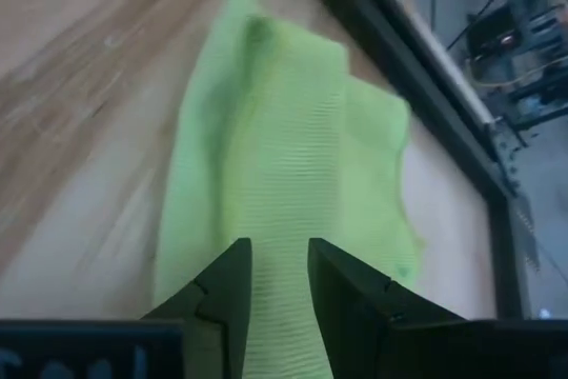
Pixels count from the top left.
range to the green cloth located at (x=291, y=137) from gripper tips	4.7 cm
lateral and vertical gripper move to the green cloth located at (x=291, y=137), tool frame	right 0.7 cm / up 2.8 cm
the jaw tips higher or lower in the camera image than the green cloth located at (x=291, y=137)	lower
